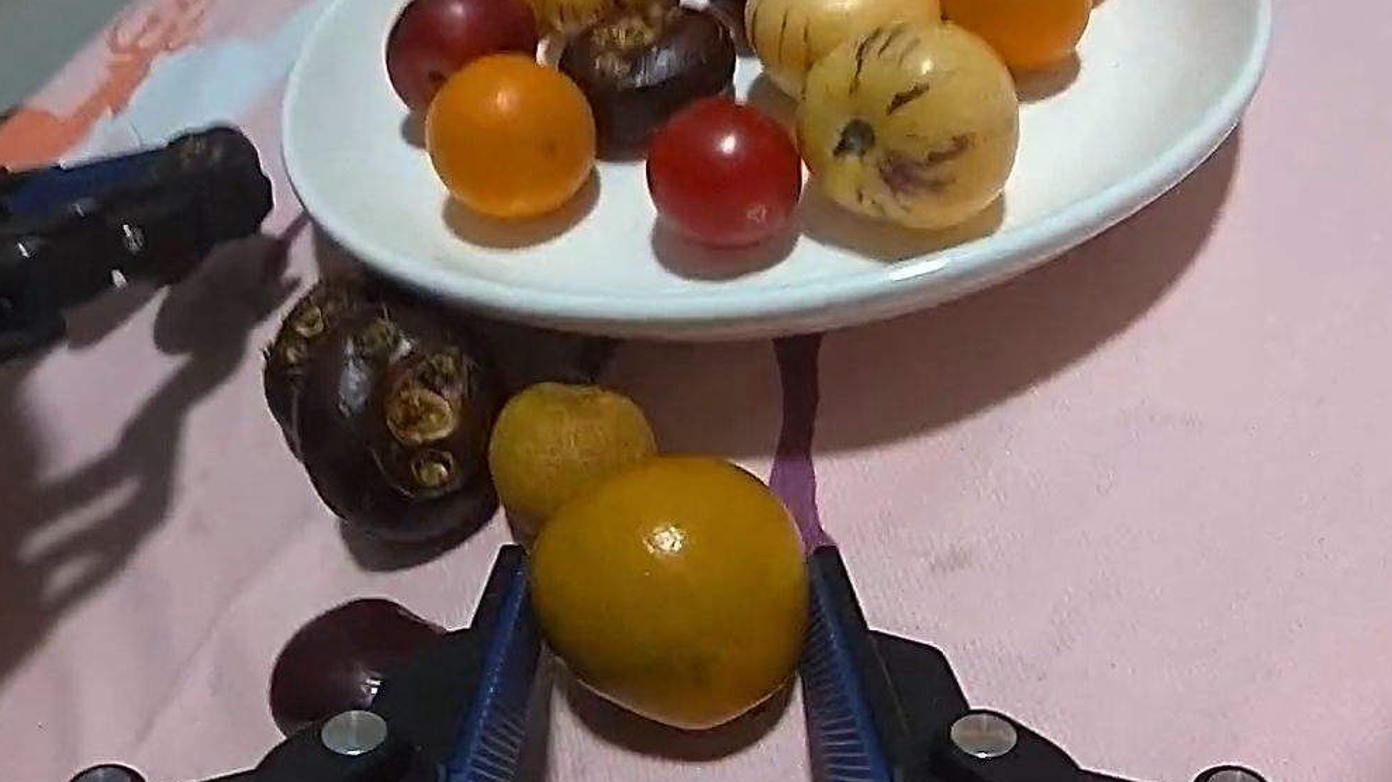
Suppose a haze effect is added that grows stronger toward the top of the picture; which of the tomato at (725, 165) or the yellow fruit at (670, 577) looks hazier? the tomato
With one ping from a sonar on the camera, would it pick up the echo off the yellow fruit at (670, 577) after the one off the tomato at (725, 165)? no
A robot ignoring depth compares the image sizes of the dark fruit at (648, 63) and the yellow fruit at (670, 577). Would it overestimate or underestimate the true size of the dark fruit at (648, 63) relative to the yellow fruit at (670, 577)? underestimate
